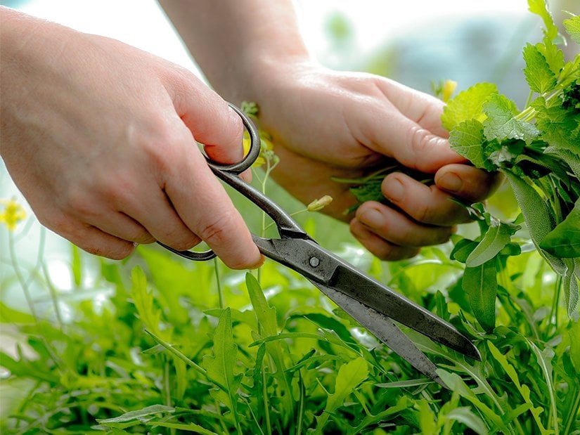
1. Looking from the camera, how much further away is pixel [370, 191] than pixel [111, 183] in inches?
Around 7.7 inches.
2. Tell me how far it is between pixel [90, 118] and the scissor blade located at [363, 289]. (Unit: inches)
Around 6.8 inches.
3. Depth to the scissors located at [339, 273], please. (Unit: inches)
Around 22.8 inches.
4. Find the distance between the scissors located at [339, 273] and pixel [370, 191]. (Unit: inches)
Around 5.2 inches.
5. The scissor blade located at [363, 289] is how far from the camera in inches?
Around 22.7 inches.
